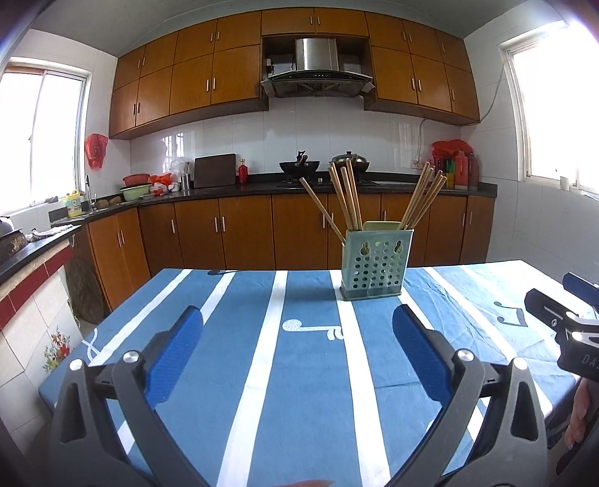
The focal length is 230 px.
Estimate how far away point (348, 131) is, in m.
1.873
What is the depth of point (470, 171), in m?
1.579
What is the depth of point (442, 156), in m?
1.756
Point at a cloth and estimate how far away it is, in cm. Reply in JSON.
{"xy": [298, 383], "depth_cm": 24.8}
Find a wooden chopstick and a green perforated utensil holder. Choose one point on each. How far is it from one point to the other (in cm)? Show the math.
Wooden chopstick: pixel (346, 212), depth ≈ 36.7 cm
Green perforated utensil holder: pixel (375, 252), depth ≈ 40.2 cm
Difference across the image ≈ 9.1 cm
Depth difference = 40.2 - 36.7 = 3.5 cm
Total distance = sqrt(difference across the image^2 + depth difference^2) = sqrt(9.1^2 + 3.5^2) = 9.7 cm
